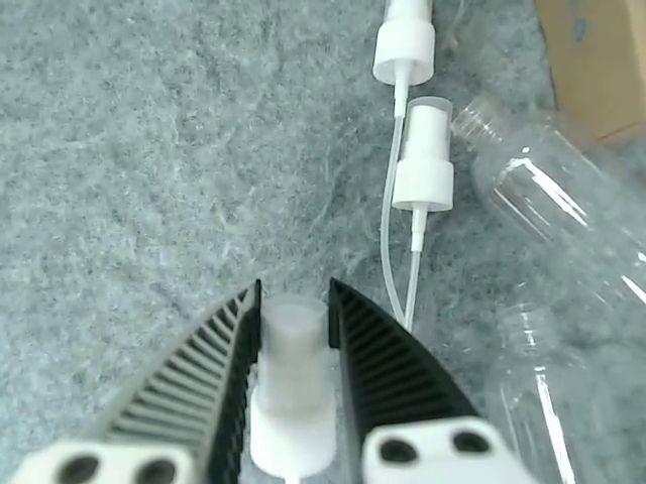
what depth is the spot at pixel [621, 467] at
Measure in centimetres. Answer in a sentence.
The distance between the lens and the spot at pixel [621, 467] is 17.1 centimetres.
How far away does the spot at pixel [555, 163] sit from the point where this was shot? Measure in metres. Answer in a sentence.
Measured from the camera, the spot at pixel [555, 163] is 0.171 metres away.
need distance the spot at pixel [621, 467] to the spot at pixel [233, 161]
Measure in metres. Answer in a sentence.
distance from the spot at pixel [621, 467] to the spot at pixel [233, 161] is roughly 0.189 metres
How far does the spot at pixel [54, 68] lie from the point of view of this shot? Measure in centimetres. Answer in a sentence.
Looking through the camera, the spot at pixel [54, 68] is about 18.4 centimetres away.
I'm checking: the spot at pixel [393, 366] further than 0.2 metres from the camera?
Nope
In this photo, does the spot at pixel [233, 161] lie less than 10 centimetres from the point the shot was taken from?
Nope
